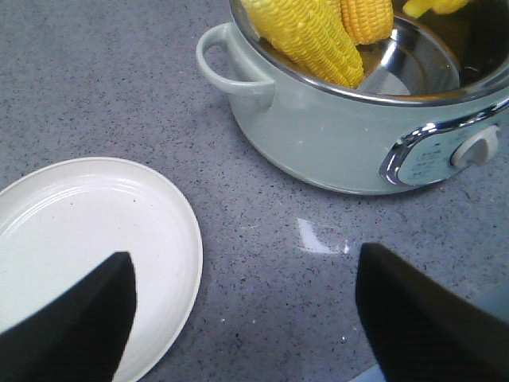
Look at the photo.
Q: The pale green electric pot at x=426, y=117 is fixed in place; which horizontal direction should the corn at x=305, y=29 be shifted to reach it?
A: Right
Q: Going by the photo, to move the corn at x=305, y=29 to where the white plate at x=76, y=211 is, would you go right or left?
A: Left
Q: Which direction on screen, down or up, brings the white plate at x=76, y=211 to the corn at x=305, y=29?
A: Up
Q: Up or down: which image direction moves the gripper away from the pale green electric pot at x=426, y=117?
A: Down
